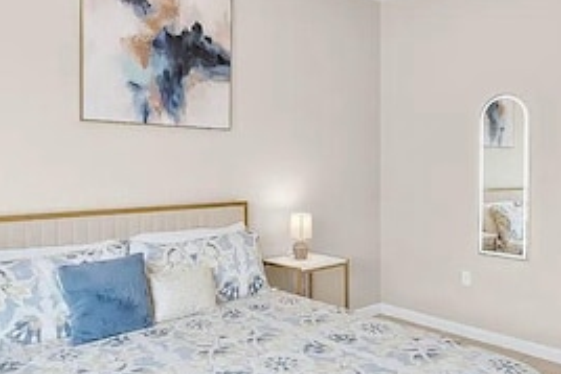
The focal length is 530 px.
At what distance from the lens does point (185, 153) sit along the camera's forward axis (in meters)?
3.49

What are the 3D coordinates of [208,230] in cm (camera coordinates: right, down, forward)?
(-45, 27, 336)

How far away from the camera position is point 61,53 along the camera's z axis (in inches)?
114

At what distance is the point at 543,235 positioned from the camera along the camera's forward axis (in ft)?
12.6

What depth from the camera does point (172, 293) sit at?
9.05 ft

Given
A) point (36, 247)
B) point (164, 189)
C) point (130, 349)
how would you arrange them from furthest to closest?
point (164, 189)
point (36, 247)
point (130, 349)

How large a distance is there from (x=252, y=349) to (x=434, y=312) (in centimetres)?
267

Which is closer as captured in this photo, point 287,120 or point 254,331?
point 254,331

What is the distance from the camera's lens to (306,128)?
14.0ft

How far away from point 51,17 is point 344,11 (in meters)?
2.52

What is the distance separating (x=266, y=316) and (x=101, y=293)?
0.84 m

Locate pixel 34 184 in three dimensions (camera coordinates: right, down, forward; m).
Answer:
(-1.32, -0.02, 2.85)

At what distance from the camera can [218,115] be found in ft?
11.9

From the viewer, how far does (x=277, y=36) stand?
158 inches

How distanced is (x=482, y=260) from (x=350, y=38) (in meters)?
2.15

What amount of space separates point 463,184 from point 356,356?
8.11 ft

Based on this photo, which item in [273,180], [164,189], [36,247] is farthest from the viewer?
[273,180]

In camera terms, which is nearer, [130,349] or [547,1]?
[130,349]

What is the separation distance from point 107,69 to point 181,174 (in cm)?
81

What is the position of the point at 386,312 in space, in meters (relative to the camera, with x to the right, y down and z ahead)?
(0.96, 1.13, 4.86)

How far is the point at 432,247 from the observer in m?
4.54

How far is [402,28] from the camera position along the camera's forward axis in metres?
4.68

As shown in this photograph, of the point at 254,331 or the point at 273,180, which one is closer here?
the point at 254,331
